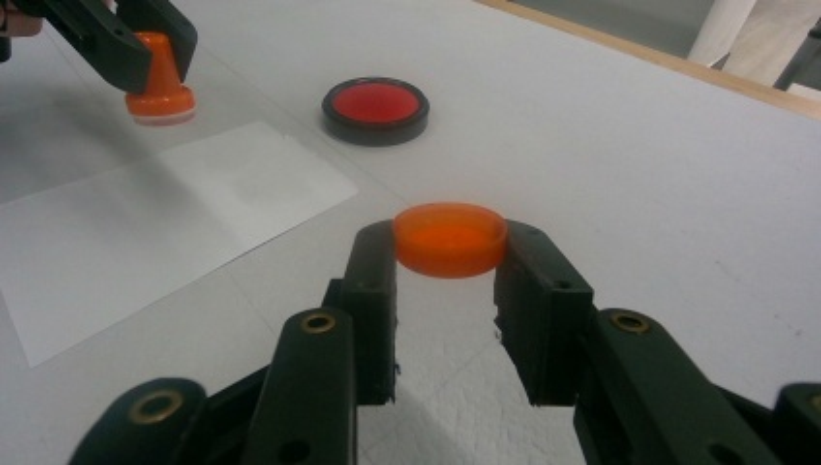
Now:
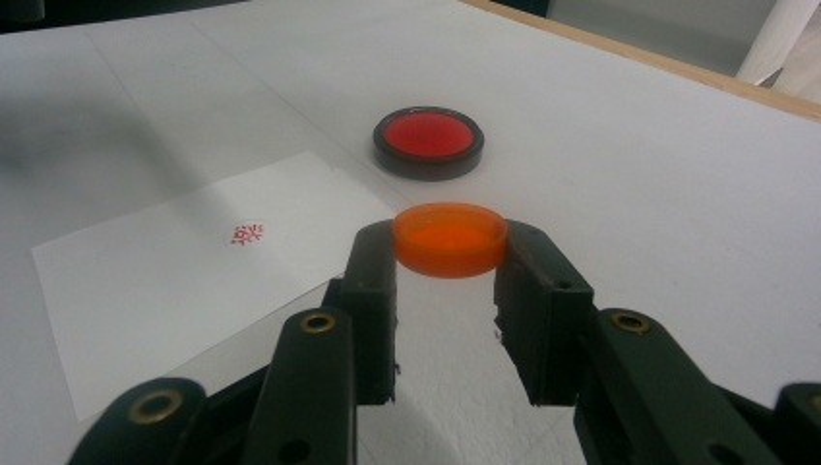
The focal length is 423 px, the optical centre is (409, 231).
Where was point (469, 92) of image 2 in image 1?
[419, 65]
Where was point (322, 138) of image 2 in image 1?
[274, 108]
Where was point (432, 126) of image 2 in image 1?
[380, 96]
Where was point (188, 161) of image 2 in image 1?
[140, 131]
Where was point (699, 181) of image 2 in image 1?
[625, 143]
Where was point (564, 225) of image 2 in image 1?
[500, 183]
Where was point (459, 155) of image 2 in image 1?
[405, 121]
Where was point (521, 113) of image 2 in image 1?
[468, 84]
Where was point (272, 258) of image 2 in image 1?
[223, 217]
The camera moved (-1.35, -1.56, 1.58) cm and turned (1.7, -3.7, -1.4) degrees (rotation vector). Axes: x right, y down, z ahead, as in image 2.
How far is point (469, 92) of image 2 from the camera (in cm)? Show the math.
Same point in image 1: (419, 65)
Lens distortion: small
Without the rotation = (419, 65) rotated by (-1.7, 3.7, 1.4) degrees = (450, 79)
Shift in x = 450 - 469 = -19 px
Pixels from centre = 450 - 409 = 41 px
Depth = (focal length * move right - pixels from centre * move ahead) / shift = (423 * (-1.35) - 41 * 1.58) / (-19) = (-571.05 - 64.78) / (-19) = -635.83 / (-19) = 33.5 cm
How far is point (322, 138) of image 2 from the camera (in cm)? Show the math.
Same point in image 1: (274, 108)
Lens distortion: small
Without the rotation = (274, 108) rotated by (-1.7, 3.7, 1.4) degrees = (307, 121)
Shift in y = 121 - 138 = -17 px
Pixels from centre = 121 - 231 = -110 px
Depth = (focal length * move down - pixels from centre * move ahead) / shift = (423 * (-1.56) - (-110) * 1.58) / (-17) = (-659.88 - (-173.8)) / (-17) = -486.08 / (-17) = 28.6 cm
